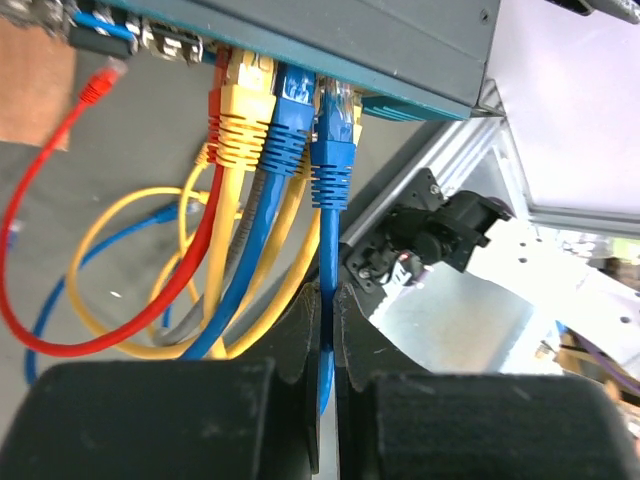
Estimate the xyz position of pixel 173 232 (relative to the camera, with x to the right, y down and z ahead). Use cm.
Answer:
(-15.0, -0.8, 38.4)

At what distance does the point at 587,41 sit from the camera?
51.4cm

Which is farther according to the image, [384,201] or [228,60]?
[384,201]

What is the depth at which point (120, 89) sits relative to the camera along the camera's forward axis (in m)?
0.34

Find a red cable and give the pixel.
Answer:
(46, 151)

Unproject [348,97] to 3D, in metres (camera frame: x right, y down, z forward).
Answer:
(0.007, -0.046, 0.124)

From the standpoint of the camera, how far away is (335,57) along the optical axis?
0.11 m

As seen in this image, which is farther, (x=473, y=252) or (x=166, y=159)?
(x=473, y=252)

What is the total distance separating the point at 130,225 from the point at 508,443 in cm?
38.4

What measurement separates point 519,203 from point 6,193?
776 millimetres

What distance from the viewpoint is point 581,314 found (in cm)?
37.6

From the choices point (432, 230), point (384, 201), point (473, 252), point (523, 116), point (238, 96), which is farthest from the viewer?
point (523, 116)

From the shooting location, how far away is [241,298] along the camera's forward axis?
0.450 feet

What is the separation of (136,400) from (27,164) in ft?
1.19

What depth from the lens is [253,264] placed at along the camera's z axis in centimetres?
13.3

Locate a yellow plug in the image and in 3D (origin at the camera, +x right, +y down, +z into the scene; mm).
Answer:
(240, 110), at (-23, -36, 107)

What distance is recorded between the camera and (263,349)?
0.08m

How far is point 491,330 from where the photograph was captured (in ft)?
2.52

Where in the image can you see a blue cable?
(325, 240)

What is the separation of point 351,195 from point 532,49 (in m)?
0.35

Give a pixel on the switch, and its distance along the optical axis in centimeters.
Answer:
[330,30], 10.5 centimeters
